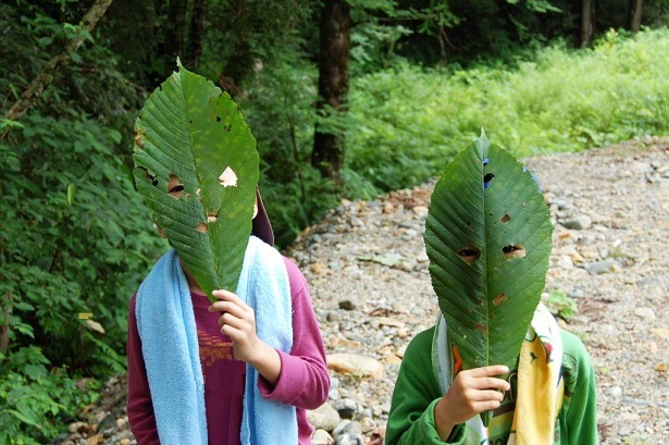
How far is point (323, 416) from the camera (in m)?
3.180
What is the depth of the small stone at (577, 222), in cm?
576.2
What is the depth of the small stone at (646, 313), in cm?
427.1
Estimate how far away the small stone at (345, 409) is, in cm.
329.1
